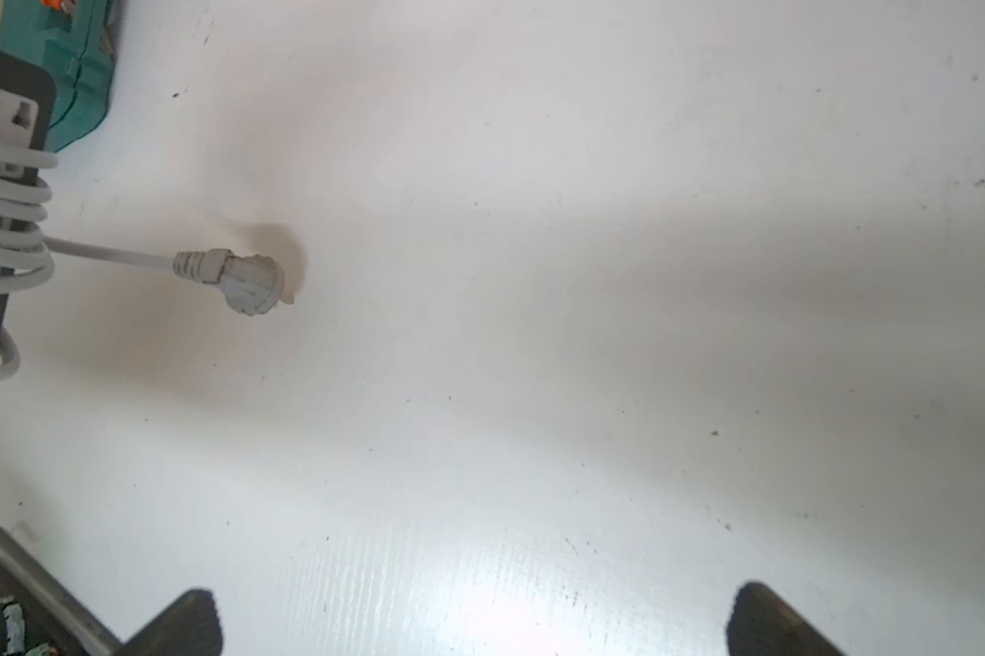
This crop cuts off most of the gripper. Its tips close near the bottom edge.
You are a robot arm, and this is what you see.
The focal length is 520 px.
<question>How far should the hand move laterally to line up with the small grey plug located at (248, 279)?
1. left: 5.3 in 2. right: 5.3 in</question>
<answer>1</answer>
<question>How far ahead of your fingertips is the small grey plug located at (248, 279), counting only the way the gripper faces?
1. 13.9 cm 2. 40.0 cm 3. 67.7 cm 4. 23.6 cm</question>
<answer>4</answer>
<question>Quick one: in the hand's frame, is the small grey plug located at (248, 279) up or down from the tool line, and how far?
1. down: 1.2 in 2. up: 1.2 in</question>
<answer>1</answer>
